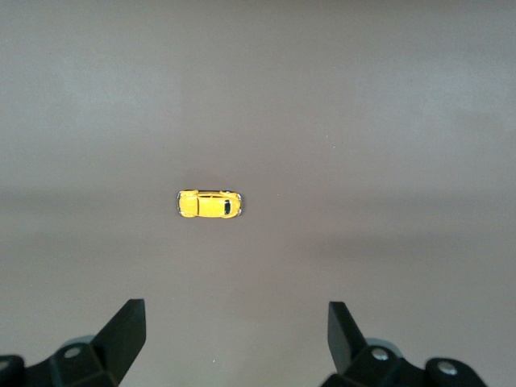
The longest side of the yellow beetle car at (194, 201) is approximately 11 cm.
